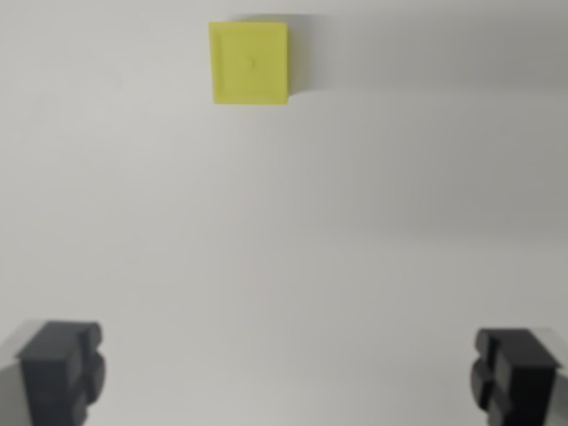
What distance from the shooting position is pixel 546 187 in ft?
1.340

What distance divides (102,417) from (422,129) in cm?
43.3

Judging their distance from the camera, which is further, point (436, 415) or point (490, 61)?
point (436, 415)

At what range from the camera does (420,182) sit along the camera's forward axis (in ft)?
1.351

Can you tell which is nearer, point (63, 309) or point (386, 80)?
point (386, 80)

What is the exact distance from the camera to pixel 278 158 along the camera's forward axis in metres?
0.408

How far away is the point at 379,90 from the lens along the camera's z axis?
38.5 cm

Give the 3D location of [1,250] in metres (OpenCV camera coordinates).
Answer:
(-0.262, 0.035, 0.446)

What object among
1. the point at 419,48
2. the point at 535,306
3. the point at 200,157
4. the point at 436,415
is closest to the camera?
the point at 419,48

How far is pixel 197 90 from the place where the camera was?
38.9 cm

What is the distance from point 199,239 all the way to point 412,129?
8.39 inches

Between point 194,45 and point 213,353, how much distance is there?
292mm

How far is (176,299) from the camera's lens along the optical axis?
45.8 cm

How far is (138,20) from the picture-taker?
1.221ft

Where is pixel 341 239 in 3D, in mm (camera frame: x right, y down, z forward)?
(53, 24, 433)

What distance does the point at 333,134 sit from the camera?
399 millimetres

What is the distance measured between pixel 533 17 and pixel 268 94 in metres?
0.216

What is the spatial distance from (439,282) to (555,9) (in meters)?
0.245

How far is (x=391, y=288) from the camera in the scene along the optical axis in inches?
17.61

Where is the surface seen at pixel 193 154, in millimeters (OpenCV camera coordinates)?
(-78, -51, 409)

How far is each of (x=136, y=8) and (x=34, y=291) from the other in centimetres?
27.8

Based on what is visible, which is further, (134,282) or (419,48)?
(134,282)

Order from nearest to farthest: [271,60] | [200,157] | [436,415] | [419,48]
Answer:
[271,60] < [419,48] < [200,157] < [436,415]
